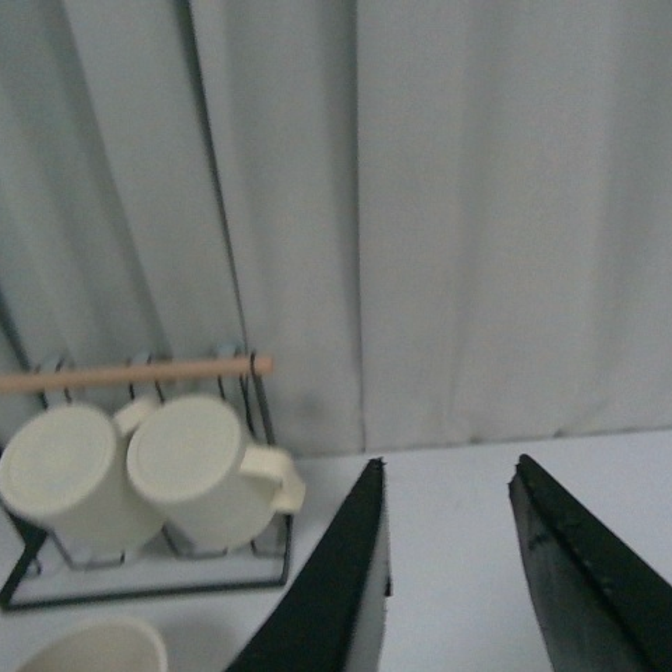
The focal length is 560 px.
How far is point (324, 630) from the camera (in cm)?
6.2
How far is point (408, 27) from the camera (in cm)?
33.8
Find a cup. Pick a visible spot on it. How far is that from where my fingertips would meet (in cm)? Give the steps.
Where the fingertips would meet: pixel (423, 468), depth ~ 10.0 cm
Cup: pixel (198, 465), depth ~ 34.9 cm
Ahead = object depth - fingertip depth = 34.9 - 10.0 = 24.9 cm
Right of the fingertips ~ -12.2 cm
Down from the fingertips ~ 5.5 cm
Straight-line distance = sqrt(ahead**2 + right**2 + down**2) = sqrt(24.9**2 + (-12.2)**2 + 5.5**2) = 28.3 cm
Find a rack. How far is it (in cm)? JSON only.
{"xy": [48, 577], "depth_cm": 45.8}
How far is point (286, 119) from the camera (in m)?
0.366
